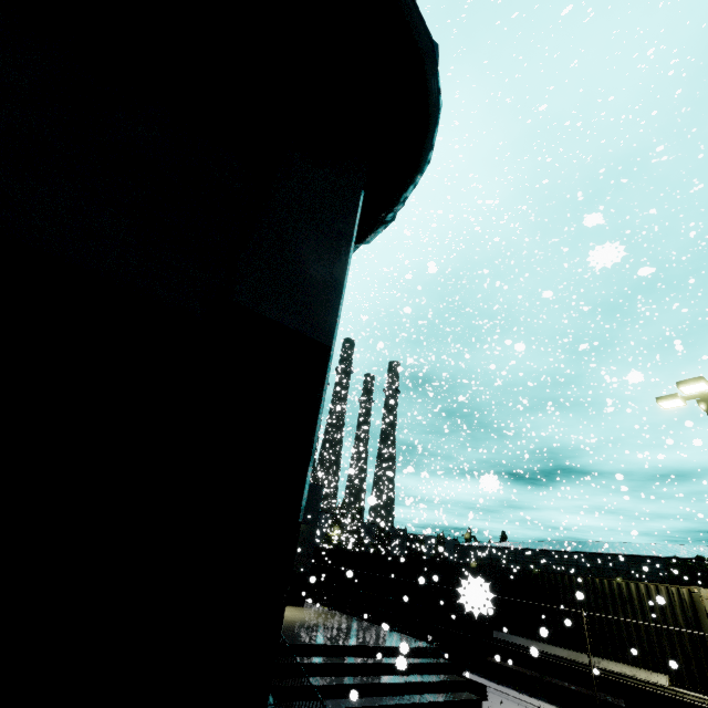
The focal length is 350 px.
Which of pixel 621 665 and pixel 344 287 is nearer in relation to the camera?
pixel 344 287

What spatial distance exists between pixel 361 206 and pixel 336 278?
1.34 metres

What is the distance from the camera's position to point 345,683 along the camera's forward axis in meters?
8.36

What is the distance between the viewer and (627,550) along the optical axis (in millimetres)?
40094

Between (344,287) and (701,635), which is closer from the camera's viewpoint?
(344,287)

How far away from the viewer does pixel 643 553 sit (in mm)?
37219

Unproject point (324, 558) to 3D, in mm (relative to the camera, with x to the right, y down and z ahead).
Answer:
(-2255, 15702, 27234)

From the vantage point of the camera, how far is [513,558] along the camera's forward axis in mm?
46844

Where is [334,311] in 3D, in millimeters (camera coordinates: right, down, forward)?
(-175, -386, 3209)

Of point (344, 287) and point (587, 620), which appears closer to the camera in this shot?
point (344, 287)

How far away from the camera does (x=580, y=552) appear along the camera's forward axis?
40781 millimetres

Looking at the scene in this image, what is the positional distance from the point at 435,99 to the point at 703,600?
15502 millimetres

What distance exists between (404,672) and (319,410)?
10968 mm

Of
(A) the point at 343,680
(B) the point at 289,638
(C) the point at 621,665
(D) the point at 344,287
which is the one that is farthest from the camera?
(C) the point at 621,665

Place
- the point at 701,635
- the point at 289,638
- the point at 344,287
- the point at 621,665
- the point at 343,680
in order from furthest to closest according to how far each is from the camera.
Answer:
the point at 621,665 → the point at 701,635 → the point at 289,638 → the point at 343,680 → the point at 344,287

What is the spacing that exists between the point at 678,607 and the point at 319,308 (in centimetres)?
1552

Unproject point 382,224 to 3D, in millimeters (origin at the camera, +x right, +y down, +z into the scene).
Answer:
(477, -2196, 5980)

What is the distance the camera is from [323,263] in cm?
334

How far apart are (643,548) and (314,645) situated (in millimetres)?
49831

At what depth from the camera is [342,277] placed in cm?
343

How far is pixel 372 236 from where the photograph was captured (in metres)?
6.32

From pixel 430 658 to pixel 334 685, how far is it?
4161 mm

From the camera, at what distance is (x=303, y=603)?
15.3 m
